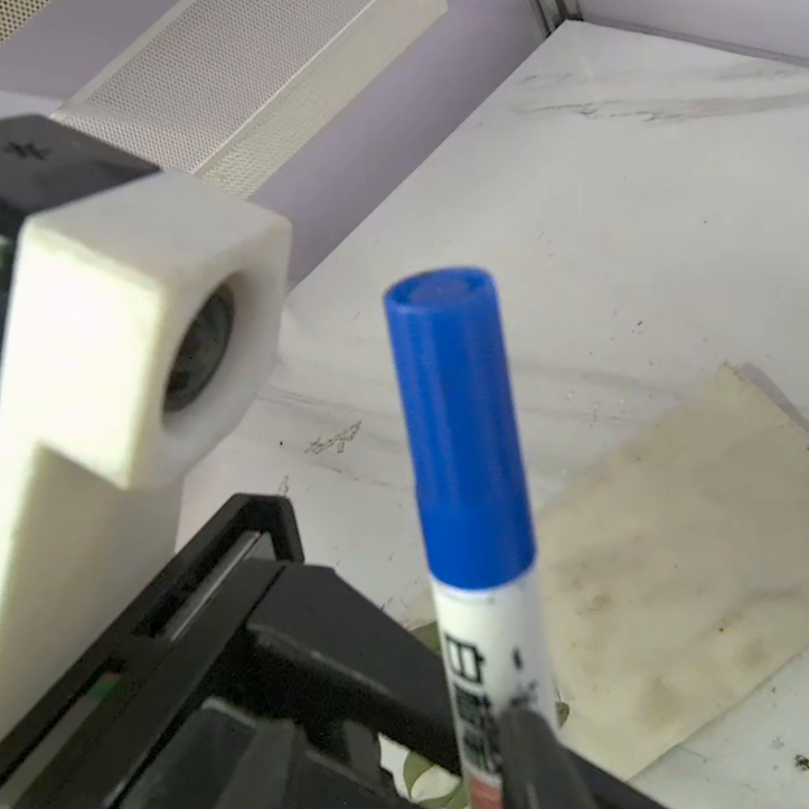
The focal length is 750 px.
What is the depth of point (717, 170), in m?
0.515
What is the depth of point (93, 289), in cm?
8.1
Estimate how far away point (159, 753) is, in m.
0.111
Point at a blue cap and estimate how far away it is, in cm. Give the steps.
Location: (439, 307)
Edges: (436, 271), (489, 588)
Span in the image = sqrt((489 - 436)^2 + (588 - 271)^2) = 321 px
Actual span: about 3.4 cm
Distance = focal length * actual span / span in the image = 750 * 3.4 / 321 = 7.9 cm
